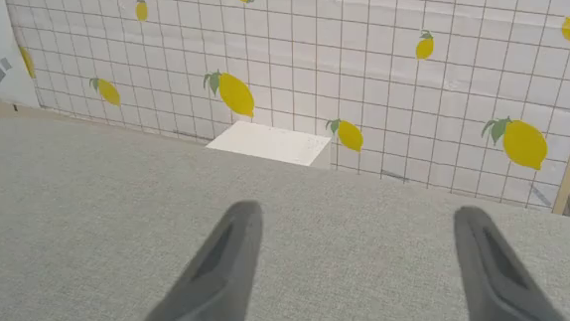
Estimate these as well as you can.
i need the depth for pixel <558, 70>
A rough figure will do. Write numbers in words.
seventy-seven centimetres
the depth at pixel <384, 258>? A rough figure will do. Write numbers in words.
thirty-five centimetres
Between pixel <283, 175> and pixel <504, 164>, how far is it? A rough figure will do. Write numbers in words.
fifty-nine centimetres
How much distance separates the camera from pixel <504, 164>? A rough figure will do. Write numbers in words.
eighty-eight centimetres
